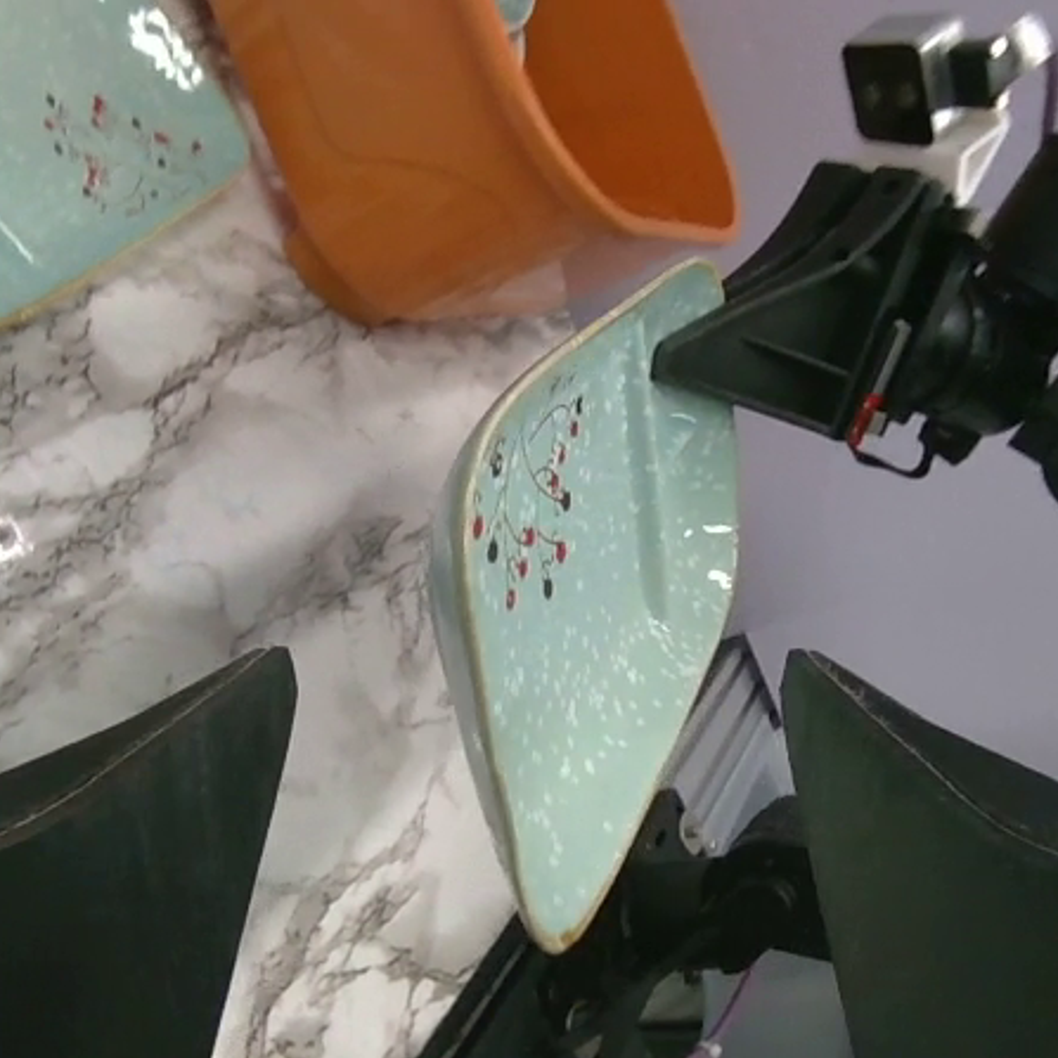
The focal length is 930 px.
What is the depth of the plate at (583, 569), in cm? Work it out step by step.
Physical size ≈ 16.1 cm
Opposite edges: (573, 941), (589, 328)
Apparent size = √((589 - 573)² + (941 - 328)²) = 613 px
Distance = focal length · physical size / apparent size = 930 · 16.1 / 613 = 24.4 cm
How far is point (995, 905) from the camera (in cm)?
7.5
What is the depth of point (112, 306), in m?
0.39
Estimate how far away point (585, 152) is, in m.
0.64
